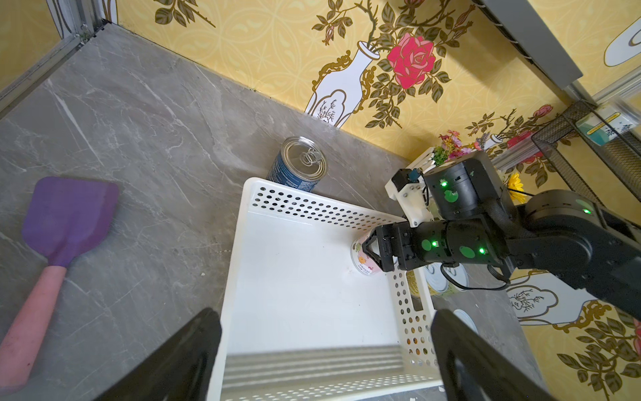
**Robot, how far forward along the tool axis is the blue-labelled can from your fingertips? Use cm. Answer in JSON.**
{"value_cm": 27.2}

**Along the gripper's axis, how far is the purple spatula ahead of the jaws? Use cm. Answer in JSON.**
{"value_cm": 17.5}

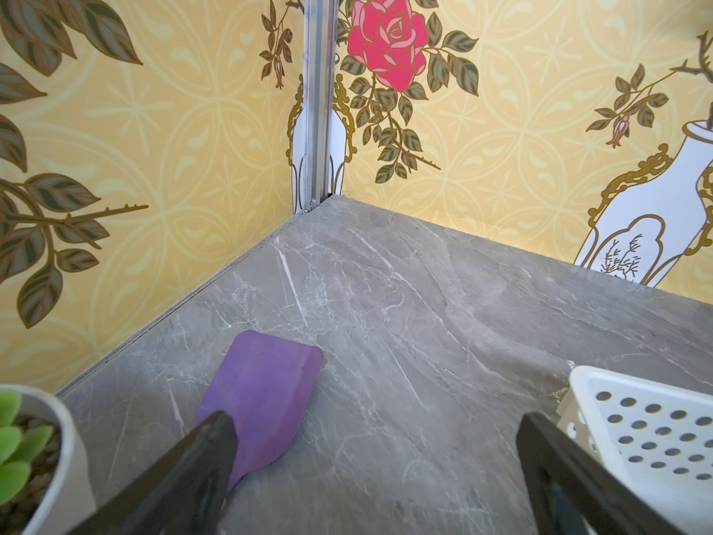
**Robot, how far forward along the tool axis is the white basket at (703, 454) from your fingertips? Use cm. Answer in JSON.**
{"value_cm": 5.8}

